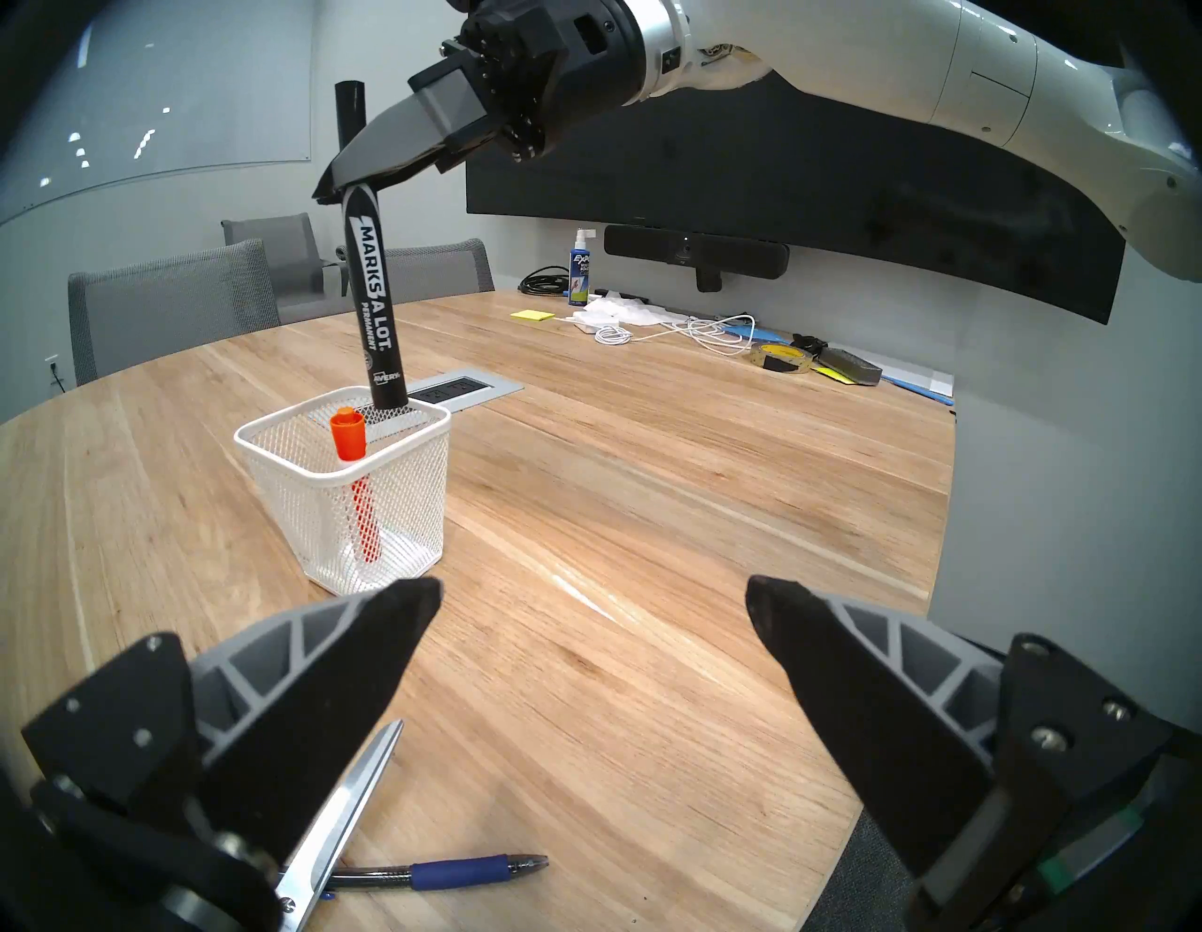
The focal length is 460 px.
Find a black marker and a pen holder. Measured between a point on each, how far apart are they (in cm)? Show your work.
Black marker: at (374, 294), depth: about 21.9 cm
Pen holder: at (417, 495), depth: about 26.6 cm
Offset across the image: about 10.4 cm
Depth offset = 26.6 - 21.9 = 4.7 cm
Total distance = sqrt(offset across the image^2 + depth offset^2) = sqrt(10.4^2 + 4.7^2) = 11.4 cm
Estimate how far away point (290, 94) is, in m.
1.820
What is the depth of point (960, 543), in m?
1.022
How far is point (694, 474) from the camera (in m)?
0.452
